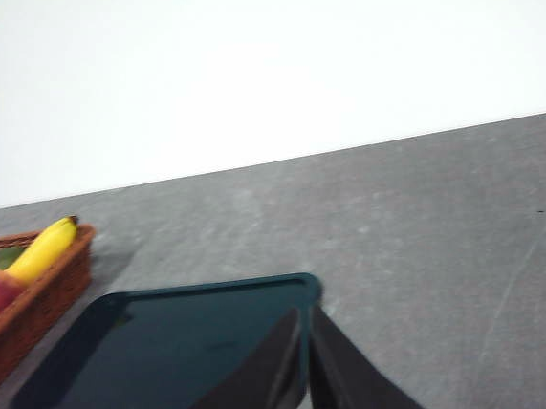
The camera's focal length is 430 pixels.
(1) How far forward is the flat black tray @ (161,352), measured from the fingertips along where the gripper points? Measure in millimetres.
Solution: 220 millimetres
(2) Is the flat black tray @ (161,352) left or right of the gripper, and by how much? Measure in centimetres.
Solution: 12.9 centimetres left
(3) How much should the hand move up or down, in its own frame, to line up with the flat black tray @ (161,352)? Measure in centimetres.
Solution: 18.5 centimetres down
